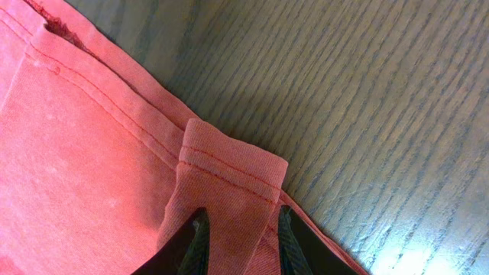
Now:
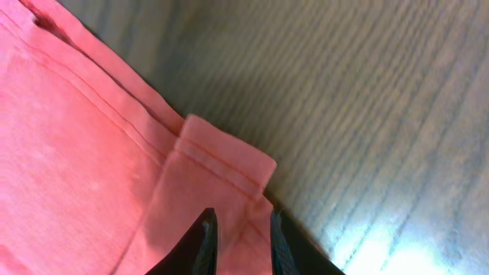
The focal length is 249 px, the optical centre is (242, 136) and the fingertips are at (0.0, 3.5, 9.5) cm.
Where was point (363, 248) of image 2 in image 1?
out of view
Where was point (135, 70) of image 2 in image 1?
[153, 75]
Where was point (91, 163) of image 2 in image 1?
[107, 178]
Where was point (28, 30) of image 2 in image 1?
[40, 37]
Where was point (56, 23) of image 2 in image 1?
[67, 26]
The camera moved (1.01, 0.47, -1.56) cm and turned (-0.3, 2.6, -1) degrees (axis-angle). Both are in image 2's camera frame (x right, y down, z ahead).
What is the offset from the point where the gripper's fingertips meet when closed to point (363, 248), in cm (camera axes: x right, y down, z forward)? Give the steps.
Match in image 1: out of view, so can't triangulate
Depth by eye ≈ 12.0 cm
Right of the camera = (x - centre x) × depth / focal length = (363 - 242) × 12.0 / 249 = 5.8 cm
Down from the camera = (y - centre y) × depth / focal length = (248 - 136) × 12.0 / 249 = 5.4 cm
From the fingertips = (right, down, depth) - fingertips = (5.8, 5.4, 12.0) - (0.0, 3.5, 9.5) = (5.8, 1.9, 2.5) cm
Between the fingers? no
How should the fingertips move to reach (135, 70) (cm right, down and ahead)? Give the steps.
Match in image 1: (153, 75)
Lens distortion: small
With the camera's turn undone = (153, 75) rotated by (0.3, -2.6, 1) degrees = (141, 71)
Parallax in x = 141 - 135 = 6 px, too small to triangulate
Depth by eye ≈ 14.3 cm
Right of the camera = (x - centre x) × depth / focal length = (135 - 242) × 14.3 / 249 = -6.1 cm
Down from the camera = (y - centre y) × depth / focal length = (70 - 136) × 14.3 / 249 = -3.8 cm
From the fingertips = (right, down, depth) - fingertips = (-6.1, -3.8, 14.3) - (0.0, 3.5, 9.5) = (-6.1, -7.3, 4.8) cm
Between the fingers? no
